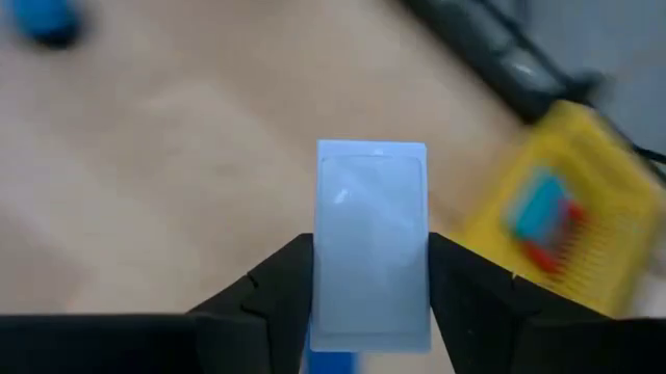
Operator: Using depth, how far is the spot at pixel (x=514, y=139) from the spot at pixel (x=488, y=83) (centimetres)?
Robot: approx 5.8 centimetres
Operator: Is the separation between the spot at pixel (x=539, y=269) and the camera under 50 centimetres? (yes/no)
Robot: yes
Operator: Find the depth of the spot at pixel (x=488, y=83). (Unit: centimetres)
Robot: 31.1 centimetres from the camera.
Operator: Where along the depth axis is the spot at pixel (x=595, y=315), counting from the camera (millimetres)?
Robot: 56 millimetres, roughly.
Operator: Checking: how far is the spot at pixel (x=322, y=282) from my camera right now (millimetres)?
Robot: Approximately 96 millimetres.
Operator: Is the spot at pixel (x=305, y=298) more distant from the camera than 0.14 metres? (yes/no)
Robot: no
